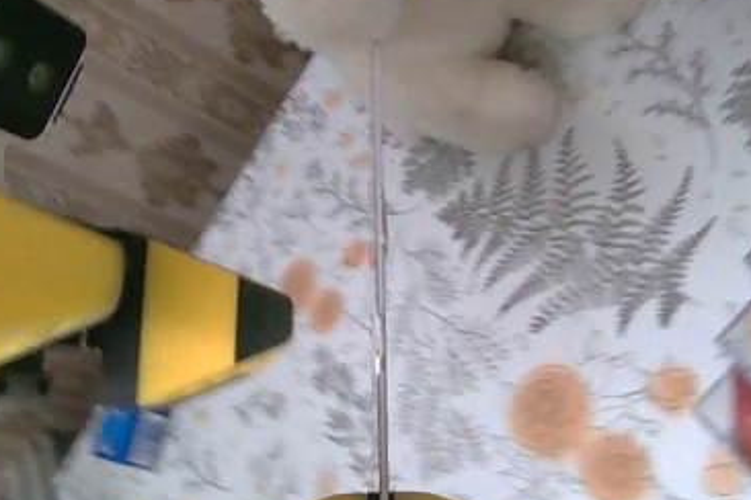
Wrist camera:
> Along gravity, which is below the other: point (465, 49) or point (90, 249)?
point (465, 49)
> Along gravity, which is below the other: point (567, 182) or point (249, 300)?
point (567, 182)
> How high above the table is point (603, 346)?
~0.0 inches
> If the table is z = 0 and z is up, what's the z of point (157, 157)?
~1.5 inches
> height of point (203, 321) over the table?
~6.4 inches
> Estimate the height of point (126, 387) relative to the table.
~6.7 inches
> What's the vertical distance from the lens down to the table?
~11.6 inches
